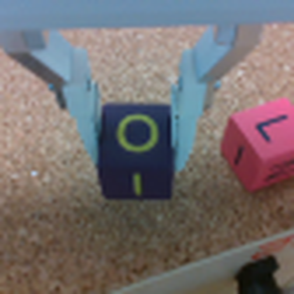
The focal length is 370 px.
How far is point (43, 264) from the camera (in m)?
0.192
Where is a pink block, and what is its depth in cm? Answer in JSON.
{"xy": [260, 145], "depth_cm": 19.1}
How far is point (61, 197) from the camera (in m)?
0.213
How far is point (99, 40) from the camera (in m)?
0.289
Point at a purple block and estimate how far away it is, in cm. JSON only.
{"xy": [138, 152], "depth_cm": 17.5}
